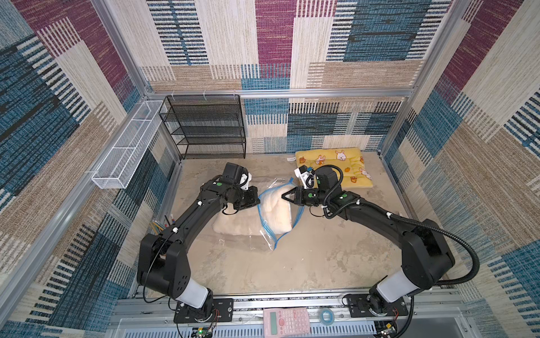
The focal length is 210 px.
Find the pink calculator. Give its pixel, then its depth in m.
(277, 322), 0.715 m
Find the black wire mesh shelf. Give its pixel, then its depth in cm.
(202, 127), 110.8 cm
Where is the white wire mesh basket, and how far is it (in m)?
(118, 168), 0.719 m
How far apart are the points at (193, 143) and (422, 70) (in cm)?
113.4
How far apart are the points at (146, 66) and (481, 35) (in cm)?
117.8
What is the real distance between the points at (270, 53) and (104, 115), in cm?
63.5
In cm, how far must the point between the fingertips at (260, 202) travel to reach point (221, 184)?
26.0
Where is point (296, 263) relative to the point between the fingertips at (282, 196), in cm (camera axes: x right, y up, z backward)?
5.6, -27.1, -3.0
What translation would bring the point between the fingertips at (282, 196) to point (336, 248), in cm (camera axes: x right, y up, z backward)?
22.7, -22.3, -6.5
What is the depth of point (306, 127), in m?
1.135
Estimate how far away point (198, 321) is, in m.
0.726
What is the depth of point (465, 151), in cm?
72.8
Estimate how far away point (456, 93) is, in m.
0.754
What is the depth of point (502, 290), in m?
0.627
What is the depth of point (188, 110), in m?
1.035
